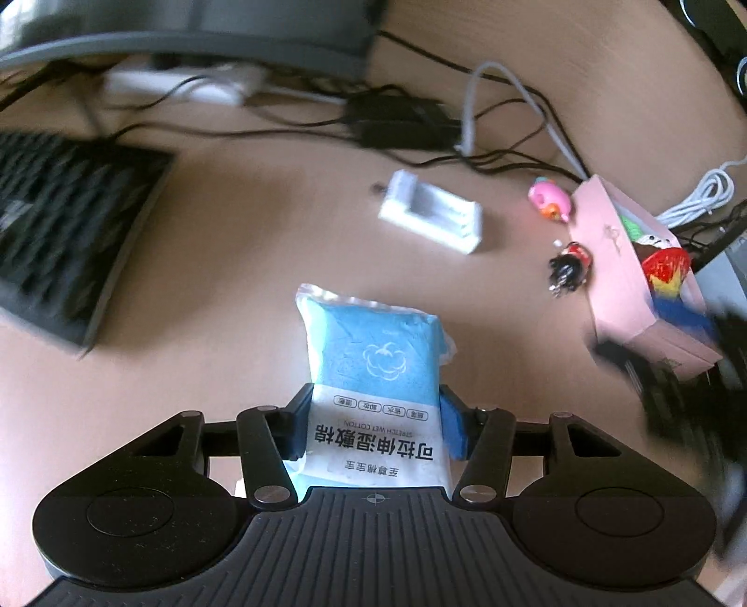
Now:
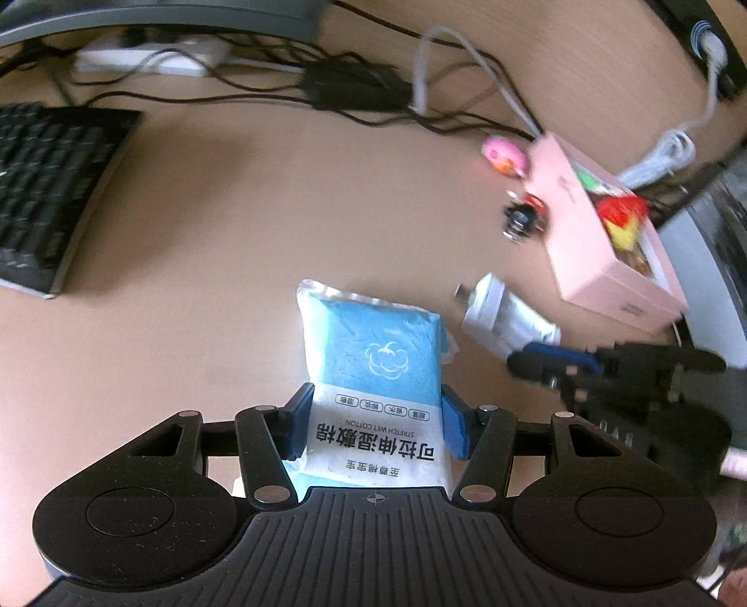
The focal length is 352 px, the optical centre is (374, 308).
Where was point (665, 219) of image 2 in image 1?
[703, 260]
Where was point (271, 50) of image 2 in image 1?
[310, 79]
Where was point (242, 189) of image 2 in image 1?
[281, 238]
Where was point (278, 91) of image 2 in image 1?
[318, 126]
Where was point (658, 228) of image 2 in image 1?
[697, 271]
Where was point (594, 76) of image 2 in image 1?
[639, 114]
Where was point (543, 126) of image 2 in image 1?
[589, 168]
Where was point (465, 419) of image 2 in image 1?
on the gripper
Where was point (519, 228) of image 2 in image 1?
[563, 280]
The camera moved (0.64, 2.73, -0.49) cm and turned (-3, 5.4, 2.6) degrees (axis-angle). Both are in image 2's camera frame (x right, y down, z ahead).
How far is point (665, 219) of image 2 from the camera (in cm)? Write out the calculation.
Same point in image 1: (703, 260)
Lens distortion: too large to triangulate
Depth by eye ≈ 38.5 cm
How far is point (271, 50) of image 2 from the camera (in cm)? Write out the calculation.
Same point in image 1: (310, 79)
Lens distortion: too large to triangulate
Depth by eye ≈ 29.6 cm
